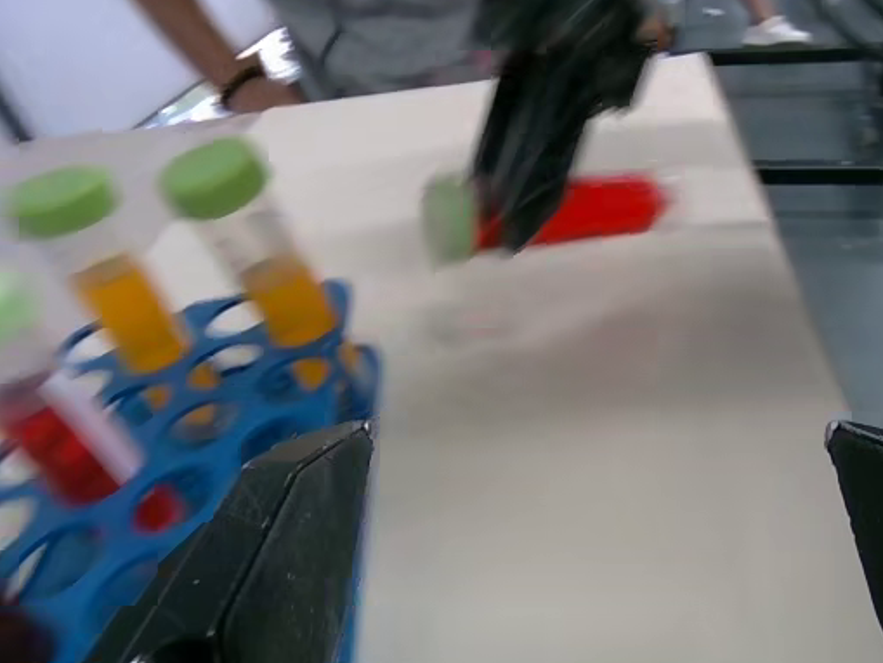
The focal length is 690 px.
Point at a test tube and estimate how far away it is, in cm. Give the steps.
Location: (217, 184)
Opposite edges: (193, 151), (329, 332)
Size in the image = √((329 − 193)² + (332 − 151)²) = 226 px
Physical size ≈ 7.8 cm
Depth = focal length × physical size ÷ size in the image = 690 × 7.8 ÷ 226 = 23.8 cm
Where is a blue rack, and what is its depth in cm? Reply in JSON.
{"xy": [98, 563], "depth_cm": 20.0}
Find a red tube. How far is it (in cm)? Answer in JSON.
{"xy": [625, 203], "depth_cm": 31.5}
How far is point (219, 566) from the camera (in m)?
0.063
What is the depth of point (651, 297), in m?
0.338
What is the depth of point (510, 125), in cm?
25.0
